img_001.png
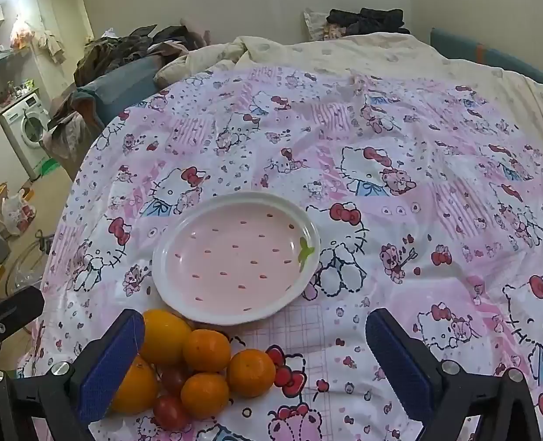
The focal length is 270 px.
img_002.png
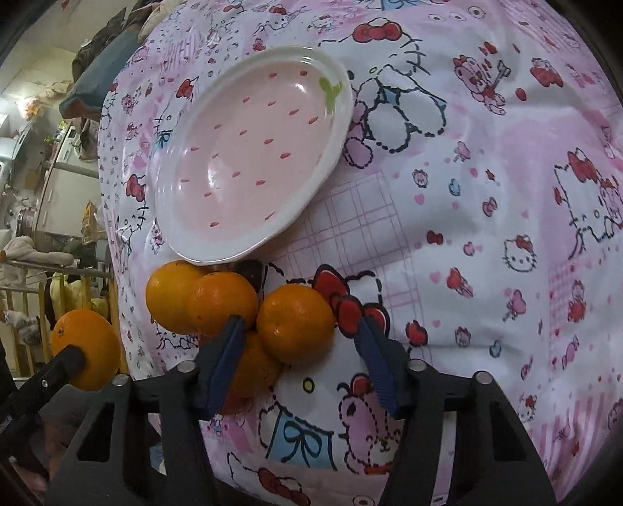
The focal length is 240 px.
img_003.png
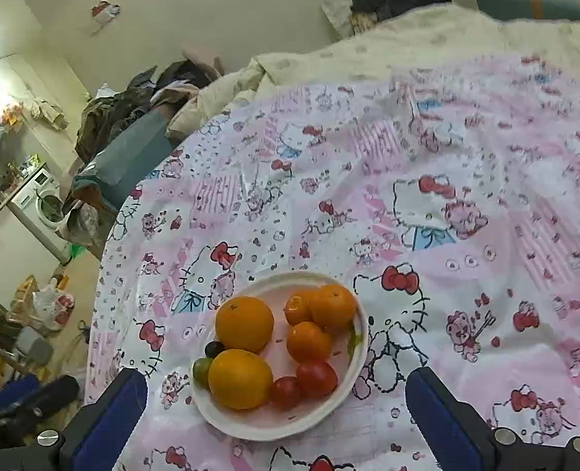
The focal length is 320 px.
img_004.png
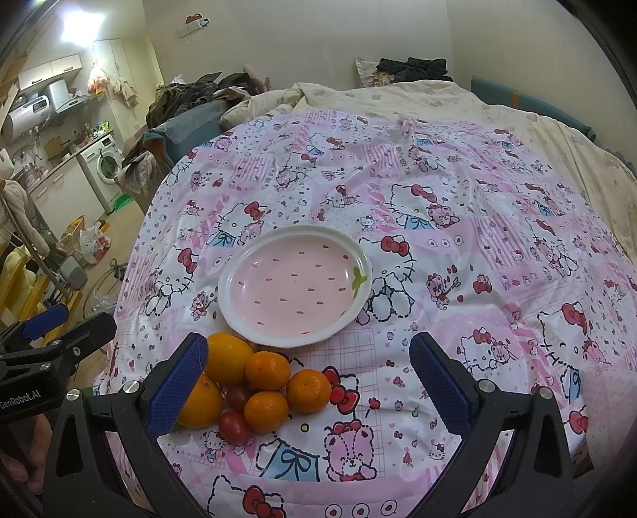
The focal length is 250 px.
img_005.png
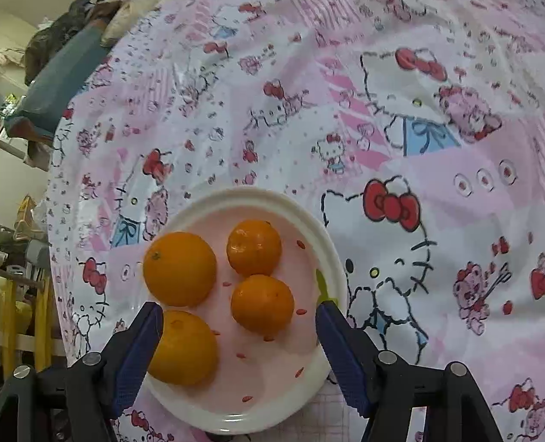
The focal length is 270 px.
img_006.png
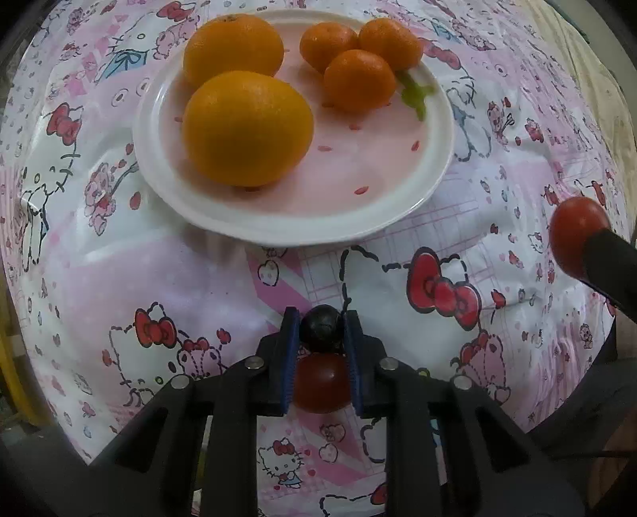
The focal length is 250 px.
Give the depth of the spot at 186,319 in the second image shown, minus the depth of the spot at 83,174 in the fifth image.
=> -0.205 m
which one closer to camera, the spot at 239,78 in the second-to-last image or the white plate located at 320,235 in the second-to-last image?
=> the white plate located at 320,235 in the second-to-last image
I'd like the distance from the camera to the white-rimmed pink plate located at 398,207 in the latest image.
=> 0.111 m
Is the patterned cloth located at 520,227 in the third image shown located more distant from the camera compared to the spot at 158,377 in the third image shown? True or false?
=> false
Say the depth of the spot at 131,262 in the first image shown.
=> 0.329 m
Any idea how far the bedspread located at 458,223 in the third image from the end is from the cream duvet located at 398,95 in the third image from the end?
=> 1.020 m
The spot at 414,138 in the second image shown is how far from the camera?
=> 0.111 m
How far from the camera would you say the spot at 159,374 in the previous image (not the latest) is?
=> 0.162 m
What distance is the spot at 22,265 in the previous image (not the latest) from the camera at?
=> 1.388 m
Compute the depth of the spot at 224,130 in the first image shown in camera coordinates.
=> 0.558 m
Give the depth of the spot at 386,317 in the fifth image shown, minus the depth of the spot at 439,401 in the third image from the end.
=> 0.073 m
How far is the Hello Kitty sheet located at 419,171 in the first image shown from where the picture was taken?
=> 0.369 m
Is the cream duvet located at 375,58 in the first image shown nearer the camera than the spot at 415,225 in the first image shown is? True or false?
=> false
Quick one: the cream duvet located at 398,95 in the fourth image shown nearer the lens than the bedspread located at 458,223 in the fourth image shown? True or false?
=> false
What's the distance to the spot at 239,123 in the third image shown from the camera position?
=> 0.772 m
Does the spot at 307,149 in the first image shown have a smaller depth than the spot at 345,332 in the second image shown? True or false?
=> false
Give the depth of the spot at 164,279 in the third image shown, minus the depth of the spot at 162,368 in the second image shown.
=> 0.267 m
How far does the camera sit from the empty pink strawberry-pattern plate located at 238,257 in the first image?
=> 0.331 m
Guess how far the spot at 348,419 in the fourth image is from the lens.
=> 0.193 m
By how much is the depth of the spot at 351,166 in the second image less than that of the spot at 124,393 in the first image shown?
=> 0.036 m
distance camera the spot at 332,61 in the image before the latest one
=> 0.250 m
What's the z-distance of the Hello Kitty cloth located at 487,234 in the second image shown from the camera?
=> 0.087 m
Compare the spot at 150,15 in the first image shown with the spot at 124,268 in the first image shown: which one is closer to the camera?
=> the spot at 124,268 in the first image shown
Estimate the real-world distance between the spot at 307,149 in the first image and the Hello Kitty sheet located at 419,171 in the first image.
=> 0.204 m
